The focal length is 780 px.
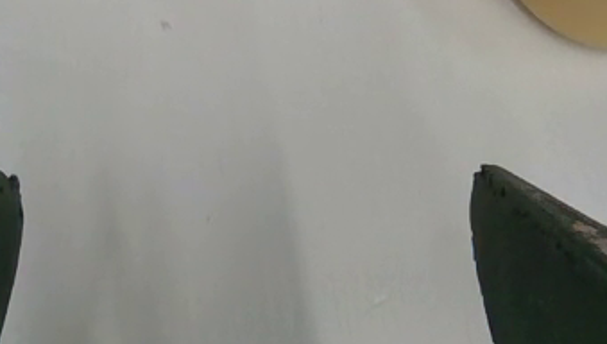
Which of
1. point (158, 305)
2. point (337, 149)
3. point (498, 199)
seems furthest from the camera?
point (337, 149)

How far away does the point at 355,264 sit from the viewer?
0.743 feet

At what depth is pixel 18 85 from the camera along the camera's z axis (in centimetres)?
22.3

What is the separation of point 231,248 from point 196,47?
63mm

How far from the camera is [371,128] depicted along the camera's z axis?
0.783 feet

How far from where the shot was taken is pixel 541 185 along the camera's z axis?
243 mm

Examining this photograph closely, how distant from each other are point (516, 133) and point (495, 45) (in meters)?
0.030

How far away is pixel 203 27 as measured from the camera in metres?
0.238

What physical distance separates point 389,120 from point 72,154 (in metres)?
0.096

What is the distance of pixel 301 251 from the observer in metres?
0.225

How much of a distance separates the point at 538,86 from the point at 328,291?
0.096m

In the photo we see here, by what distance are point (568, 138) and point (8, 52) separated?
17.6 centimetres

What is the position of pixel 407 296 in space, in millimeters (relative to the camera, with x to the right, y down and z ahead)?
(29, 35, 227)

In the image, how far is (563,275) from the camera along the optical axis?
0.109 metres

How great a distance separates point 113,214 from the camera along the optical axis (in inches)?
8.60

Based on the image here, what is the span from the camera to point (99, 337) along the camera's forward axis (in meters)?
0.209

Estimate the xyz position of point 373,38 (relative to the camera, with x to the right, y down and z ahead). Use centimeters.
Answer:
(2.2, -4.3, 24.7)

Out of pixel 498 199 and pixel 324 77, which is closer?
pixel 498 199

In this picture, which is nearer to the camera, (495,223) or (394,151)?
(495,223)

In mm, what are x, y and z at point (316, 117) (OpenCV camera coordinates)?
(3, -17, 236)

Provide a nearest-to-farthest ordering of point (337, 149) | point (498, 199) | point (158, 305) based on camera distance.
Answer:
point (498, 199), point (158, 305), point (337, 149)

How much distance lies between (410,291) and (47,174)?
109mm

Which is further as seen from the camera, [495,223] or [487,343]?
[487,343]
